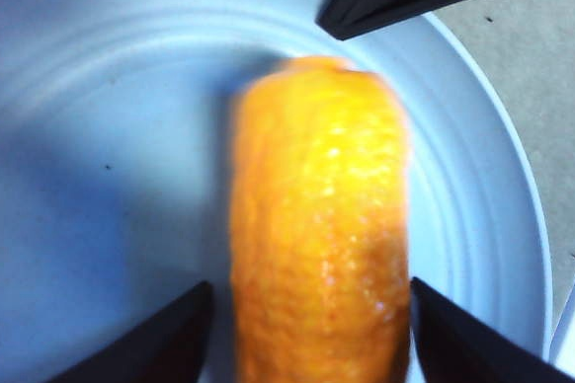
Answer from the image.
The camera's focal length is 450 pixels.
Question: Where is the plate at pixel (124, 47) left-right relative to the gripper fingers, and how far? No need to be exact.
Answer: Left 0.05 metres.

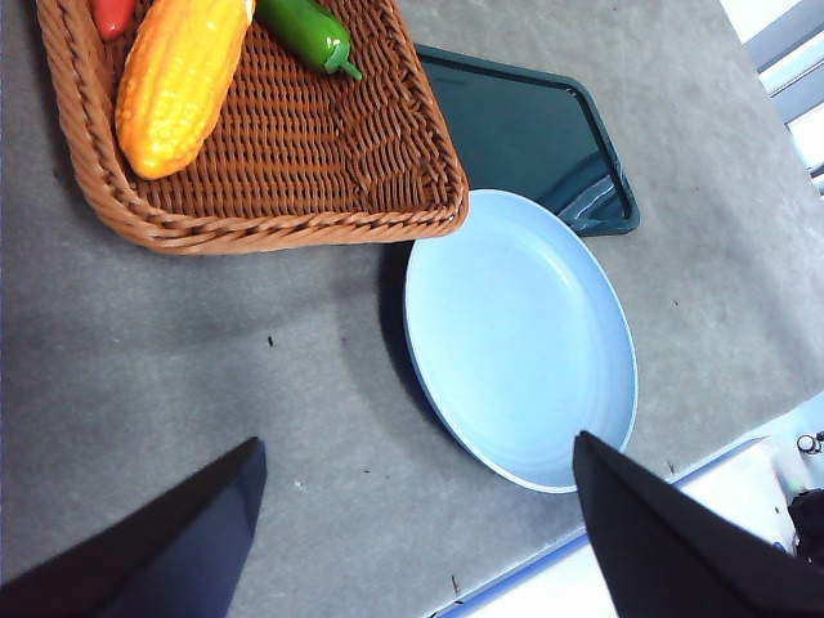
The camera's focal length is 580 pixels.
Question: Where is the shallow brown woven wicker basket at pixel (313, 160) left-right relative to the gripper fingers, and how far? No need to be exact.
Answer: Left 0.07 metres.

